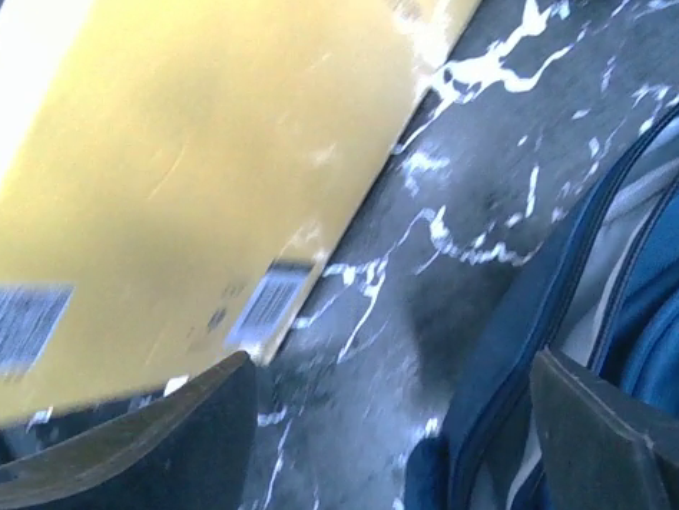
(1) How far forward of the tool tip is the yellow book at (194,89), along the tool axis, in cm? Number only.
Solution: 2.7
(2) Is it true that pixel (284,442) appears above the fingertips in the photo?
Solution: no
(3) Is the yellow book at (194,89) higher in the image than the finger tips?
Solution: yes
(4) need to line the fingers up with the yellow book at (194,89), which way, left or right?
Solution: left
